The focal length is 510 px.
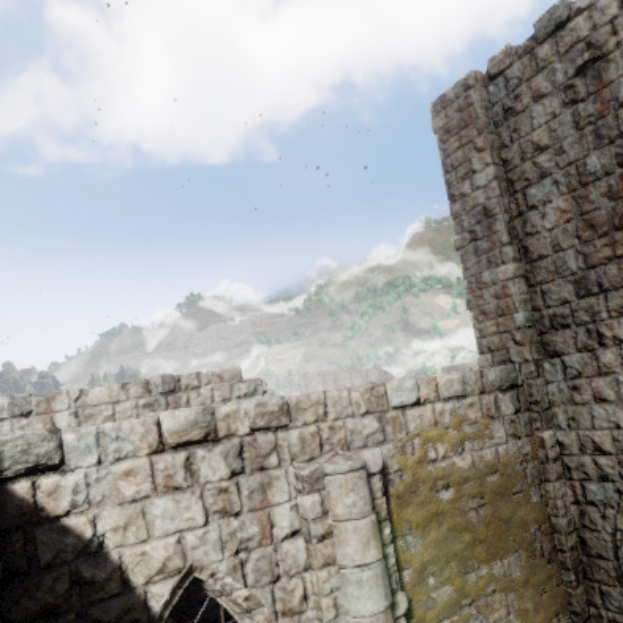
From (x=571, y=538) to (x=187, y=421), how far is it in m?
7.64

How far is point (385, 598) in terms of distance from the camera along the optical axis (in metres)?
6.34

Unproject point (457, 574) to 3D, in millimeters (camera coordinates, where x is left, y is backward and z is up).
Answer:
(-2369, -7671, -4254)

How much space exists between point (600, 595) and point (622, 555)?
105 cm

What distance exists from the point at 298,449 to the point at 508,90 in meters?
8.12

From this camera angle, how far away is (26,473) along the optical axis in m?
5.28

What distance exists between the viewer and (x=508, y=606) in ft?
26.5

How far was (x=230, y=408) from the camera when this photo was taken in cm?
651

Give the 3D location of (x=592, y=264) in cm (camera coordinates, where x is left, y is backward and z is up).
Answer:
(-498, -868, 81)

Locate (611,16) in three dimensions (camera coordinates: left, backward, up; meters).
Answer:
(-4.94, -8.35, 4.80)

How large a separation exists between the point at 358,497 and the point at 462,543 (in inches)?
104

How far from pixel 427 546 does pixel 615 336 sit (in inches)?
189

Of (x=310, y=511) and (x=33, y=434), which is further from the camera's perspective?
(x=310, y=511)

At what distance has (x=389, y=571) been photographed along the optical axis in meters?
6.83

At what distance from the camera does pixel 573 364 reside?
9045 millimetres

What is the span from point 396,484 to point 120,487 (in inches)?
155

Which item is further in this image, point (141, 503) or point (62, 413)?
point (62, 413)

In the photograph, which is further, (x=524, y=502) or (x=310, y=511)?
(x=524, y=502)

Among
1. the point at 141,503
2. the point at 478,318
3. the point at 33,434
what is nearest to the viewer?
the point at 33,434

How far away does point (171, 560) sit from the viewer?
575 cm

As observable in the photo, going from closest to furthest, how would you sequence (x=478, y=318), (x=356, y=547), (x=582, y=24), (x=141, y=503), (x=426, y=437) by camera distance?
1. (x=141, y=503)
2. (x=356, y=547)
3. (x=426, y=437)
4. (x=582, y=24)
5. (x=478, y=318)

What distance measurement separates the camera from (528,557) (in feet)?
28.2

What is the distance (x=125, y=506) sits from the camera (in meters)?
5.66
